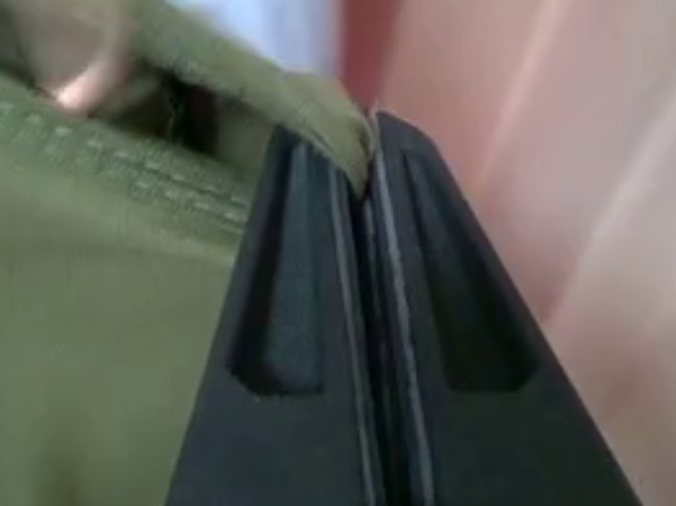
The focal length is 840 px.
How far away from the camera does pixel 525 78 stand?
0.64 metres

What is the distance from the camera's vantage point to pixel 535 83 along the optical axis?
0.64 meters

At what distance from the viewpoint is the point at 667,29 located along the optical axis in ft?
1.88

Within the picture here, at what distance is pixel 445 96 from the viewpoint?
67.2 cm

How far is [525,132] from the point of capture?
67.7 centimetres

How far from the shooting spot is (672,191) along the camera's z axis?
672 millimetres

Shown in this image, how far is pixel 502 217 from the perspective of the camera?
2.453 feet

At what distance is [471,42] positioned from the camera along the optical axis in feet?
2.06
